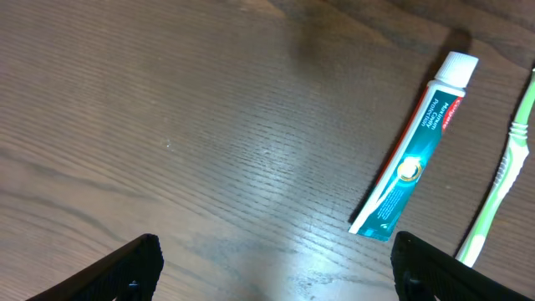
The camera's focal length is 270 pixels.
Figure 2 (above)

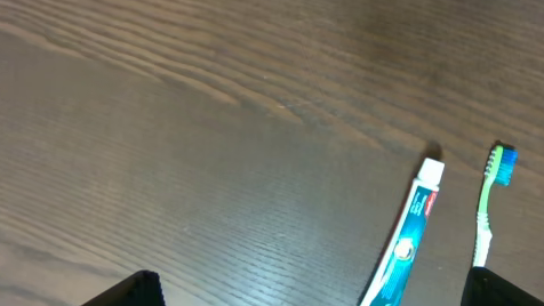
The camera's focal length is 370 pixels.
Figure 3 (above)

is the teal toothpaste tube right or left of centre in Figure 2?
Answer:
right
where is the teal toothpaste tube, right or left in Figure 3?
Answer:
right
